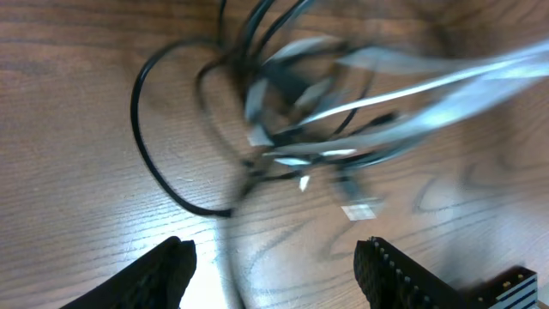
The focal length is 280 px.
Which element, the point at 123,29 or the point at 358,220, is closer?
the point at 123,29

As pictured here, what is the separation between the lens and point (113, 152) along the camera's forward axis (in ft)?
0.741

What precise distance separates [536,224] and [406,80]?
14.70 inches

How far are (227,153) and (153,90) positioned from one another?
0.082 meters

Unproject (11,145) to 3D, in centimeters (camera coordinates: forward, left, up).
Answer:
(20.2, 19.4, 0.7)

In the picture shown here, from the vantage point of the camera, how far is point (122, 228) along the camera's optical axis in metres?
0.235

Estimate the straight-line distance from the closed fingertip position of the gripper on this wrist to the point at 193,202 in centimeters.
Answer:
17.6

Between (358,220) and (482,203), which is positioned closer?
(358,220)

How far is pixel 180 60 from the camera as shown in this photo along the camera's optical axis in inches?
9.31

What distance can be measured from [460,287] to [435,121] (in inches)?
10.09

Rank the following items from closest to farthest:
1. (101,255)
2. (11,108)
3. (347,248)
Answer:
(11,108), (101,255), (347,248)

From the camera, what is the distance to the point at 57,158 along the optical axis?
0.698 ft

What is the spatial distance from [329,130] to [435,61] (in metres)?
0.171

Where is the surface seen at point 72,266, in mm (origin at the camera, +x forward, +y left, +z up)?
(224, 166, -91)

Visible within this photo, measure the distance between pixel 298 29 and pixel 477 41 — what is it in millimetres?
261

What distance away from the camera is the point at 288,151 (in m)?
0.283

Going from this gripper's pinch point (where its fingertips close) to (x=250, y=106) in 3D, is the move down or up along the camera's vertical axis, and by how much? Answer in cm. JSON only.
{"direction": "up", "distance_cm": 8.0}

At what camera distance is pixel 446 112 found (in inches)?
14.08

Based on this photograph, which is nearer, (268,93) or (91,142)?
(91,142)

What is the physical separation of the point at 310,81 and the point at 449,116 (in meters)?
0.207

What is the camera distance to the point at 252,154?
0.884 ft

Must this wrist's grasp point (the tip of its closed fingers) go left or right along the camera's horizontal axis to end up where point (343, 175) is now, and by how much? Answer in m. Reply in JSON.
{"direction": "right", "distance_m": 0.075}

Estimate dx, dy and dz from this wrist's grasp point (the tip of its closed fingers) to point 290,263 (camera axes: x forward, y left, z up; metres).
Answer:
(0.203, -0.016, -0.083)

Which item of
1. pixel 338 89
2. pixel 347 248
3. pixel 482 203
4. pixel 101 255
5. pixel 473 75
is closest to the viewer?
pixel 101 255

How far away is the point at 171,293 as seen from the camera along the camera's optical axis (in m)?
0.087

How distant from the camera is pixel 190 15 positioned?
0.236m

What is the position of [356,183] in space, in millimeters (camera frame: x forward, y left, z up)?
(319, -91, -32)
